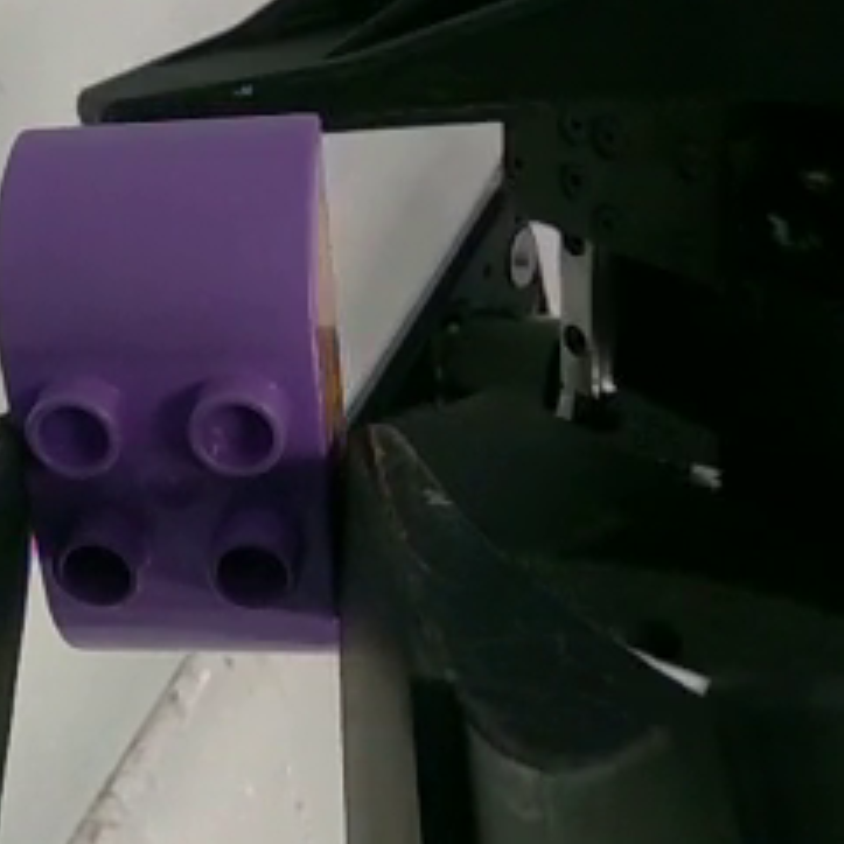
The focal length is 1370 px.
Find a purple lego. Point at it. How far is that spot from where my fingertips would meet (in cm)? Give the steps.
Where the fingertips would meet: at (169, 454), depth: about 14.9 cm
Purple lego: at (159, 250), depth: about 13.3 cm
Forward = object depth - fingertip depth = 13.3 - 14.9 = -1.6 cm
Right of the fingertips: about 0.0 cm
Down from the fingertips: about -2.2 cm
Total distance = sqrt(forward^2 + right^2 + down^2) = sqrt((-1.6)^2 + 0.0^2 + (-2.2)^2) = 2.7 cm
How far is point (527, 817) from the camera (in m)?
0.049
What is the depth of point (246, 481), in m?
0.139
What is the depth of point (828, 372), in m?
0.194
